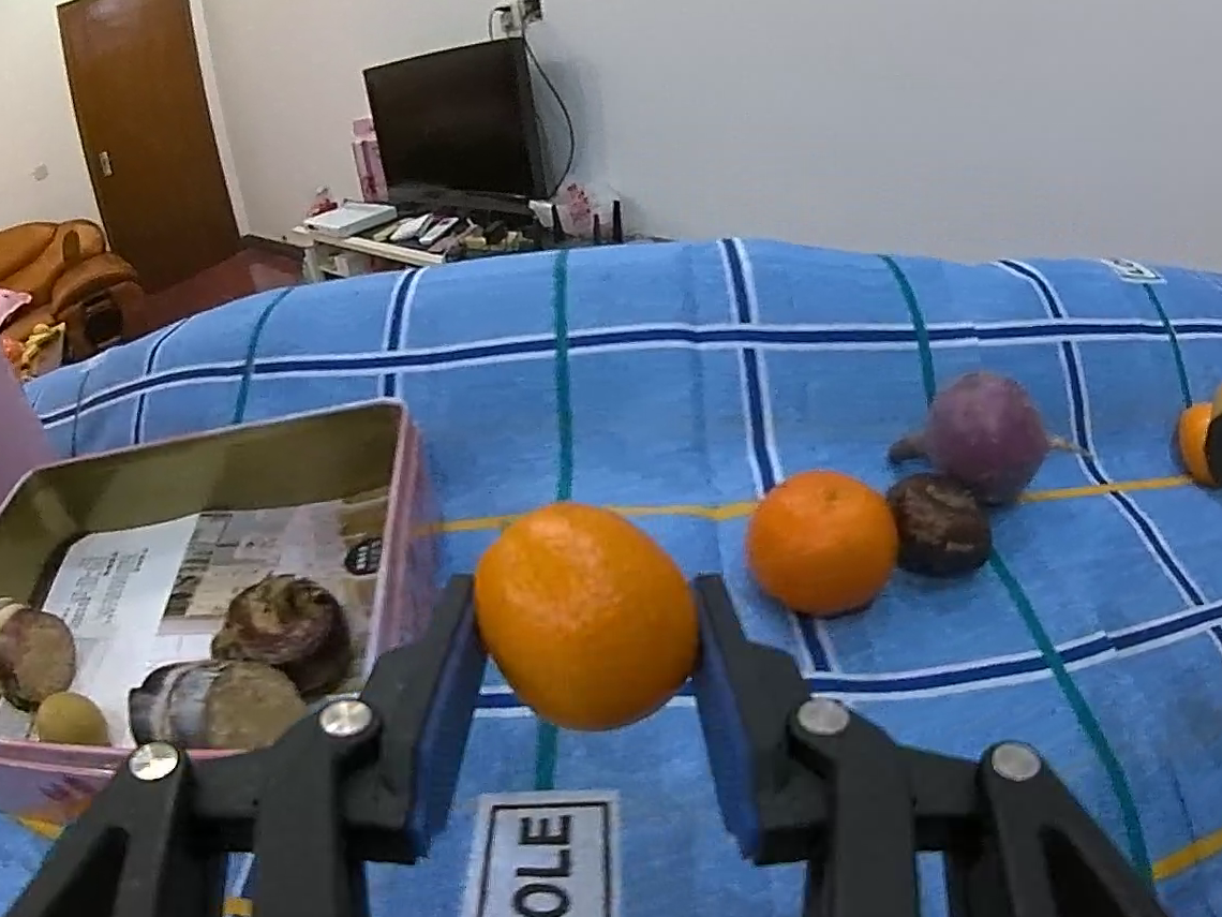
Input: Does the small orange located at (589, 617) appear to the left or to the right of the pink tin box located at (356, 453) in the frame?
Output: Right.
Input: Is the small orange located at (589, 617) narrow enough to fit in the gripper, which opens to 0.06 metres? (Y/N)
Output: Y.
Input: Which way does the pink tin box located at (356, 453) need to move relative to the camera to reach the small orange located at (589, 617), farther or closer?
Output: Closer.
